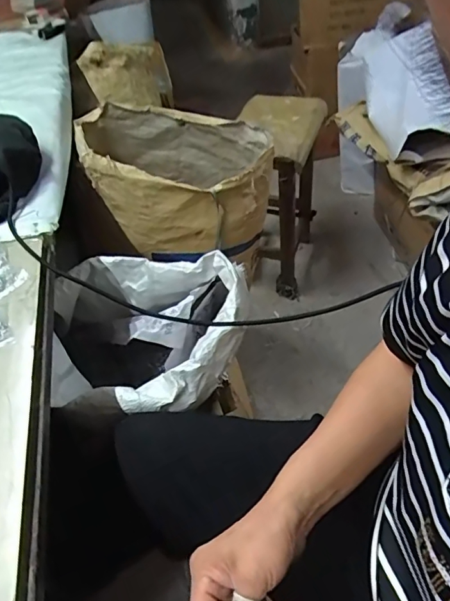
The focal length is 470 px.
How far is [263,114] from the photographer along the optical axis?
1456mm

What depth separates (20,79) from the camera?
1098 millimetres

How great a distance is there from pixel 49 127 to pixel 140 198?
0.252 m

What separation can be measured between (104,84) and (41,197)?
988mm

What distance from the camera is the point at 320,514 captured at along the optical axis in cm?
39.4

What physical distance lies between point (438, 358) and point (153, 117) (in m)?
0.928

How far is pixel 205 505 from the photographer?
0.556 meters

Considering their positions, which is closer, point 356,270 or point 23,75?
point 23,75

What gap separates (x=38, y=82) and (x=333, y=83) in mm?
1428

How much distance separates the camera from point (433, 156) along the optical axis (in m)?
1.183

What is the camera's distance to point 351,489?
40.7cm

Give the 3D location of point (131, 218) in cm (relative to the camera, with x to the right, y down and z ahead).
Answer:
(-17.4, -15.3, 87.5)

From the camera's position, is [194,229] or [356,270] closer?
[194,229]

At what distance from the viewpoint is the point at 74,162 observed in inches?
34.56

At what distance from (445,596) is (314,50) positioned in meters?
2.272

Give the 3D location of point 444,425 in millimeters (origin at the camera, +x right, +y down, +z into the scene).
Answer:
(131, 75, 277)

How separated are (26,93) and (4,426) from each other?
0.872 meters

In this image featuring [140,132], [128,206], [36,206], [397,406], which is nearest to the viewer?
[397,406]

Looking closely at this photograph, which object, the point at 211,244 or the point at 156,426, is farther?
the point at 211,244

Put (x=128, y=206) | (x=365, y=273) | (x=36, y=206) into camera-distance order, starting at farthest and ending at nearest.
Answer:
(x=365, y=273), (x=128, y=206), (x=36, y=206)

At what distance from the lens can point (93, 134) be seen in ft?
3.374

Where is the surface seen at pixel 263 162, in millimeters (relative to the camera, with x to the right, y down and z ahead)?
(71, -257, 878)

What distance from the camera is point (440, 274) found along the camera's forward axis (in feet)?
0.954
